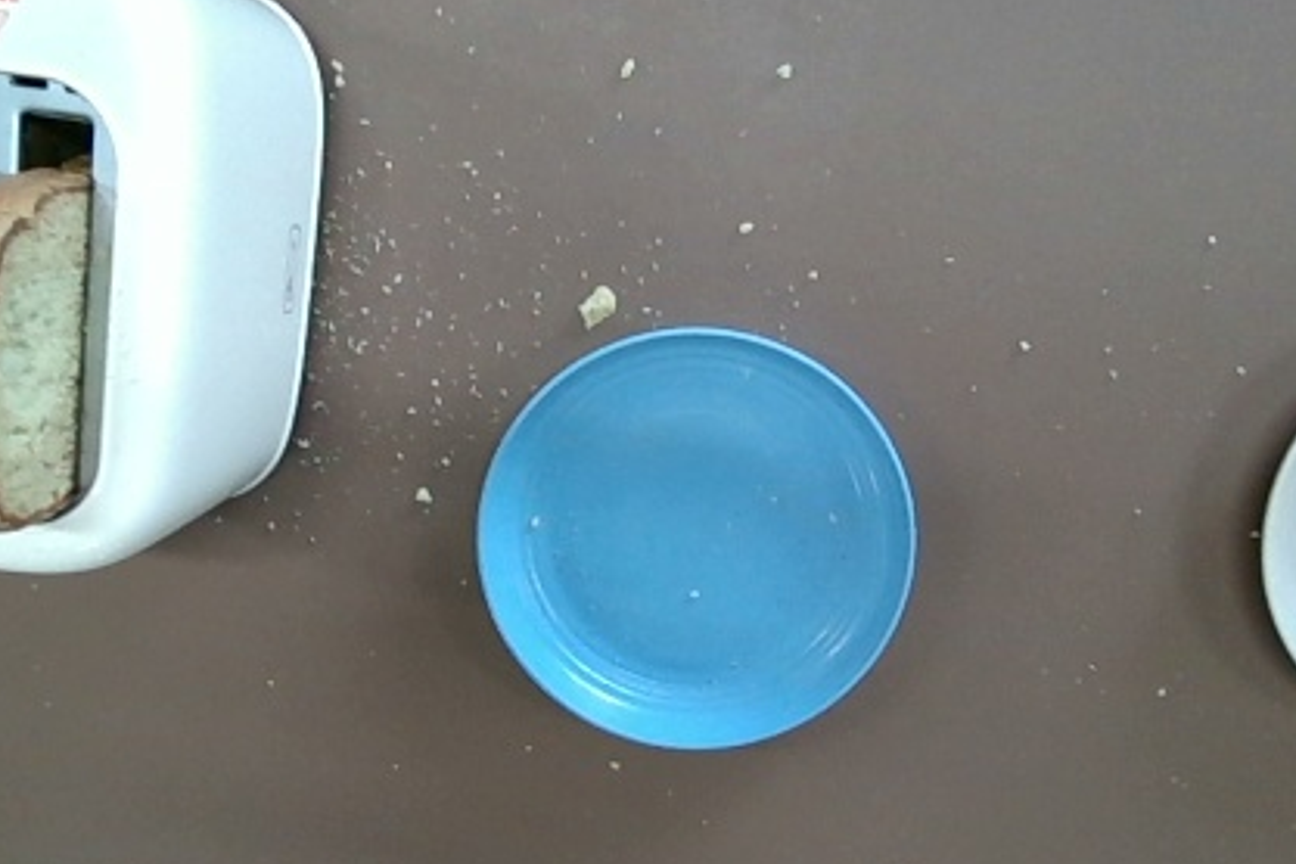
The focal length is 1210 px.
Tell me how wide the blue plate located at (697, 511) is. Somewhere near 19.7 cm.
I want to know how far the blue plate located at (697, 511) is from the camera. It's 56.2 cm away.
